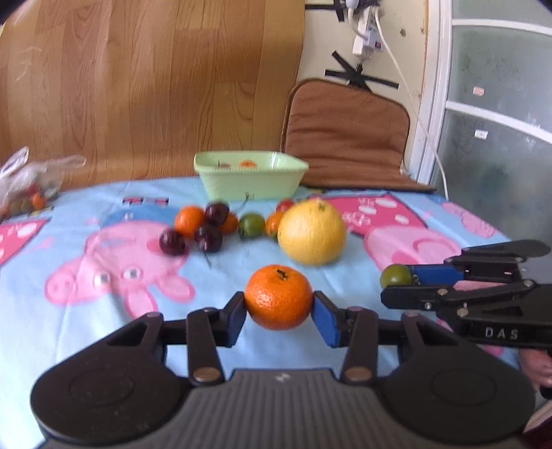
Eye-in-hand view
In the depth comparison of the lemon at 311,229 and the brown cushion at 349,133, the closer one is the lemon.
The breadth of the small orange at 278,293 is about 1.5 inches.
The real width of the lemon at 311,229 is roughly 2.5 inches.
